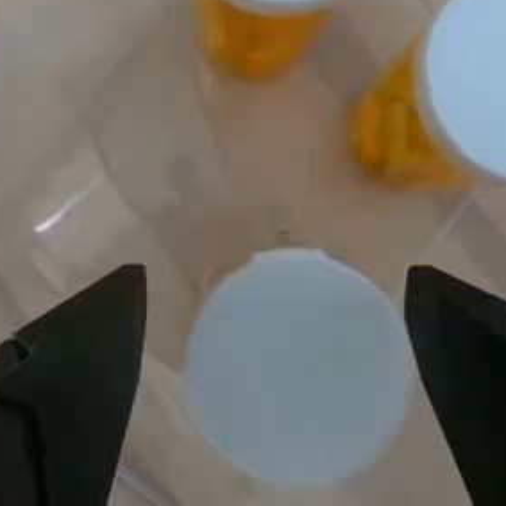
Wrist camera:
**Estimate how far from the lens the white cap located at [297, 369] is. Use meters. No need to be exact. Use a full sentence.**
In camera coordinates, the white cap located at [297, 369] has a depth of 0.11 m.

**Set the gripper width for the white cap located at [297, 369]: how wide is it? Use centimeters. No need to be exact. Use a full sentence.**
To fit around the white cap located at [297, 369], the fingers should spread 4 cm.

